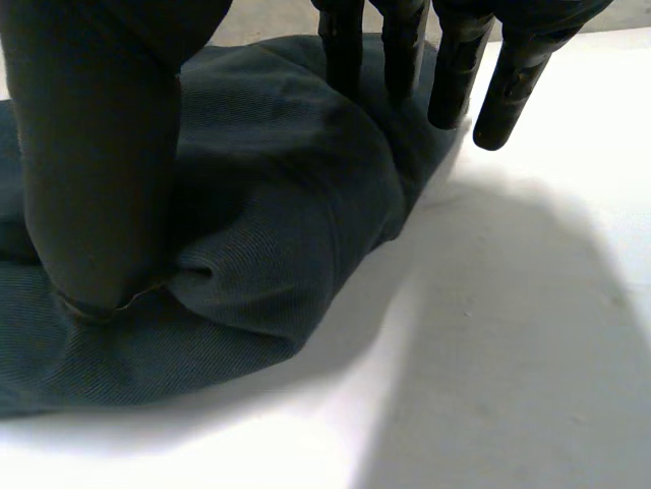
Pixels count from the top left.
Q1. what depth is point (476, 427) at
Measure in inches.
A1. It's 4 inches away.

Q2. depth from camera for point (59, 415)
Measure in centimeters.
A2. Close to 11 centimeters.

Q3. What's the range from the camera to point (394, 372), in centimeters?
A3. That's 11 centimeters.

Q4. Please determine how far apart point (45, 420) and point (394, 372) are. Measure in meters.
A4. It comes to 0.10 meters.

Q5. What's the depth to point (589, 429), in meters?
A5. 0.09 meters.

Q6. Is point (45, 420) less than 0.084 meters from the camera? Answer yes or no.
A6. no

